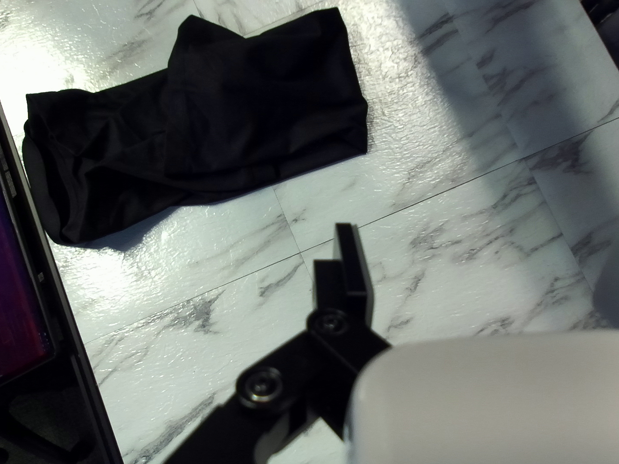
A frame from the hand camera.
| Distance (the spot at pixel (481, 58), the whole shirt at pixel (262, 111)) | 295 millimeters |
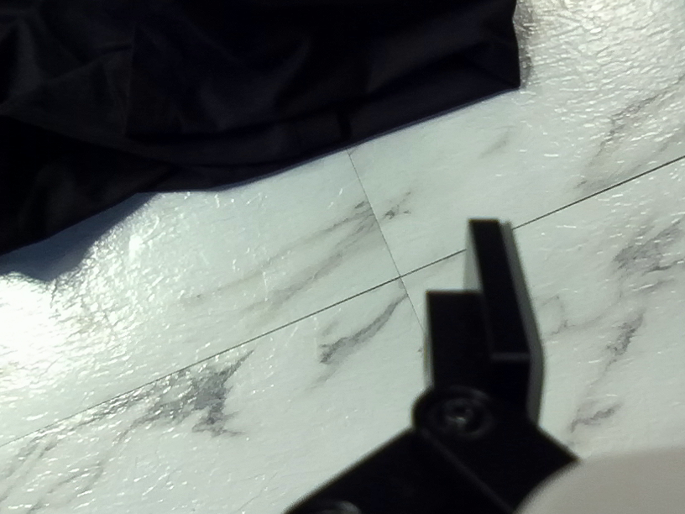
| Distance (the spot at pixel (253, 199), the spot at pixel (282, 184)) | 22 millimeters |
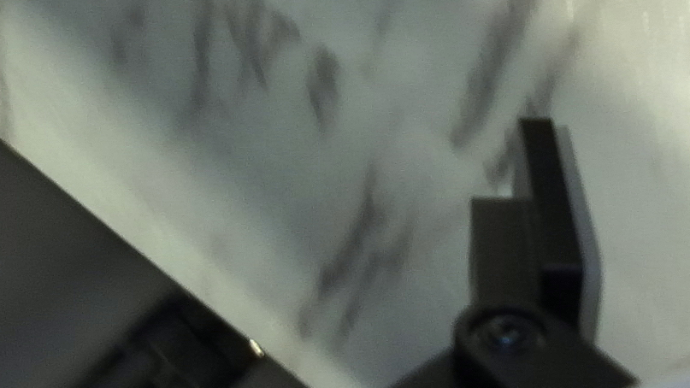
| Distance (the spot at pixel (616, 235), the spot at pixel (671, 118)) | 50 millimeters |
